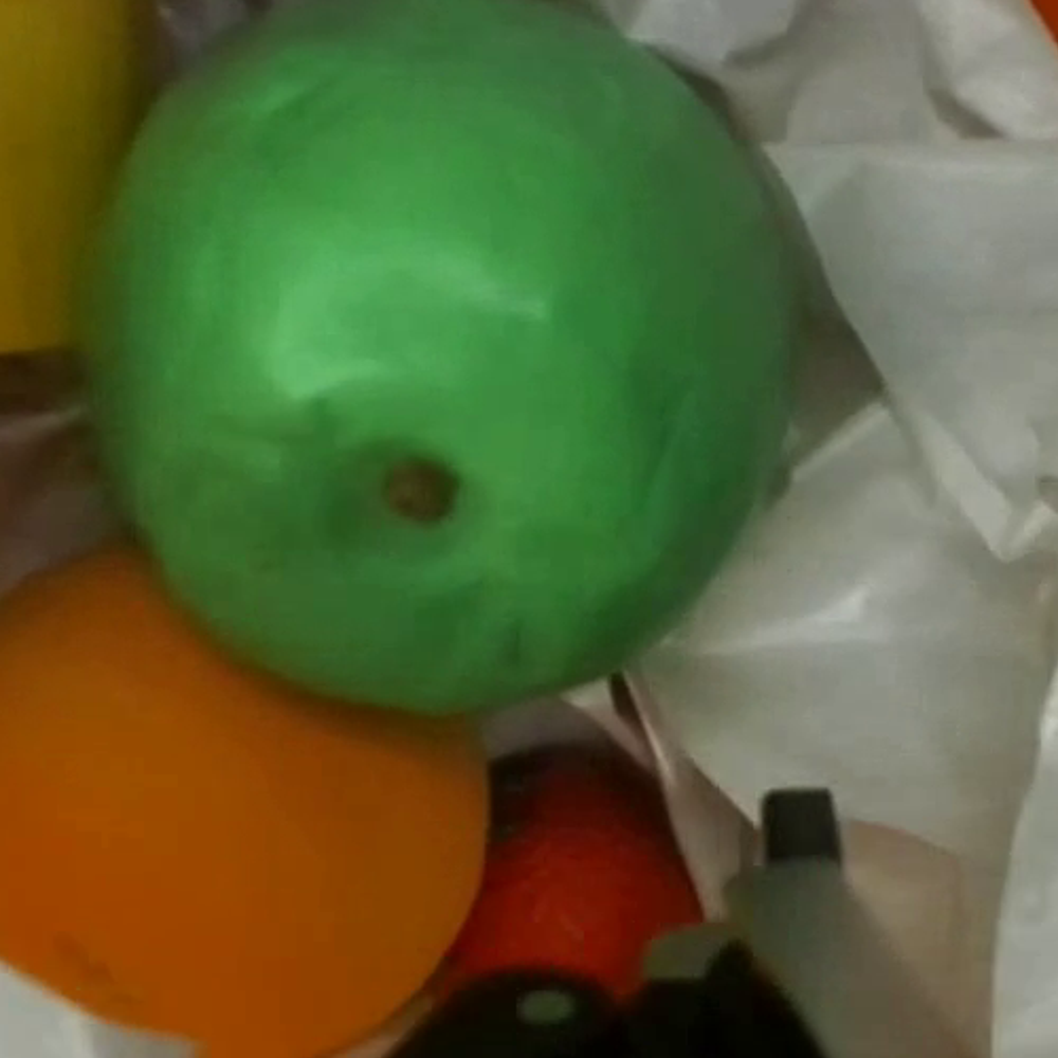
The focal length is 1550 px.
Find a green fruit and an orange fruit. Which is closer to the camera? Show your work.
Green fruit: at (441, 301), depth ~ 14.4 cm
Orange fruit: at (197, 834), depth ~ 18.5 cm
Comparison: 14.4 < 18.5
Closer to the camera: green fruit
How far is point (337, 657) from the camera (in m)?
0.17
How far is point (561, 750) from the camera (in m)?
0.23
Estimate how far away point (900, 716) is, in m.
0.20
